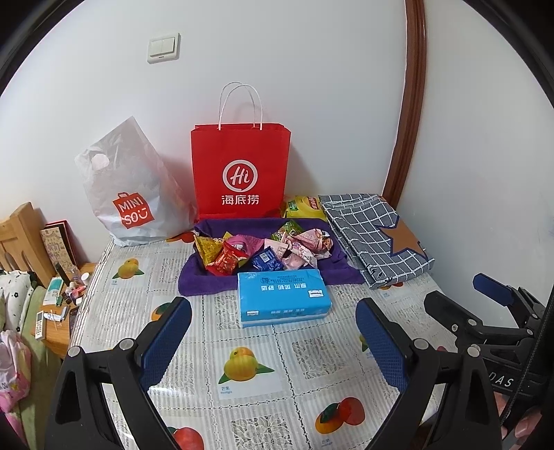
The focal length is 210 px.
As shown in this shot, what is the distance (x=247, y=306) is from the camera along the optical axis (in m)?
0.325

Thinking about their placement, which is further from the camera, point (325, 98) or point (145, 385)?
point (325, 98)

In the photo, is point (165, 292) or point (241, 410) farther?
point (165, 292)

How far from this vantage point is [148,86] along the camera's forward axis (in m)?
0.384

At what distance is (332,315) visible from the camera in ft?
1.262

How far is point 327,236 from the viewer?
47.7 centimetres

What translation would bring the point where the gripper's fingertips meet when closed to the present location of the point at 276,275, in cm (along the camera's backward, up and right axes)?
(-24.8, -2.7, 0.5)

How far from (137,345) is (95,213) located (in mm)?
543

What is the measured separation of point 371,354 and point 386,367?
0.311 m

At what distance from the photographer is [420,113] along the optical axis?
1.700 feet

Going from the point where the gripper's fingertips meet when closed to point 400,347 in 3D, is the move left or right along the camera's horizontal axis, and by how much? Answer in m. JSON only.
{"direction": "right", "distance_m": 0.051}

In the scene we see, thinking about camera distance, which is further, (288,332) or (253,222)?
(253,222)

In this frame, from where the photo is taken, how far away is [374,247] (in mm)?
524

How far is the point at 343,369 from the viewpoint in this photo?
0.954 feet

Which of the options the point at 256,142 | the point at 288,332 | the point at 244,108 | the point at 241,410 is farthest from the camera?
the point at 244,108

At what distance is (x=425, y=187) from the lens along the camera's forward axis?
0.591 m

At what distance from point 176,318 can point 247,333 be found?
281 mm

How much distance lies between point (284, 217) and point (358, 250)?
225 millimetres

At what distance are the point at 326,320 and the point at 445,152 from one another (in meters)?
0.633

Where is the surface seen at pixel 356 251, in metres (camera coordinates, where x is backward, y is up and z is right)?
(-0.480, -0.027, 0.197)

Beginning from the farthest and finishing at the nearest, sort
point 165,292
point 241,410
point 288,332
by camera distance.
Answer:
1. point 165,292
2. point 288,332
3. point 241,410

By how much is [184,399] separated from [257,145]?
512 millimetres

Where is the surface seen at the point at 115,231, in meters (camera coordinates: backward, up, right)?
(-0.442, 0.024, -0.409)

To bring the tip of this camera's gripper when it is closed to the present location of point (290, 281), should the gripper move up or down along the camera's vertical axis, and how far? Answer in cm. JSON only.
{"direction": "down", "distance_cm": 3.8}

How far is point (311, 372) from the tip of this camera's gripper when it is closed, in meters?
0.243

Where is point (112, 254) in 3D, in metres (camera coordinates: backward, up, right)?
(-0.448, -0.037, -0.429)

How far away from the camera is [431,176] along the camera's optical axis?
553 millimetres
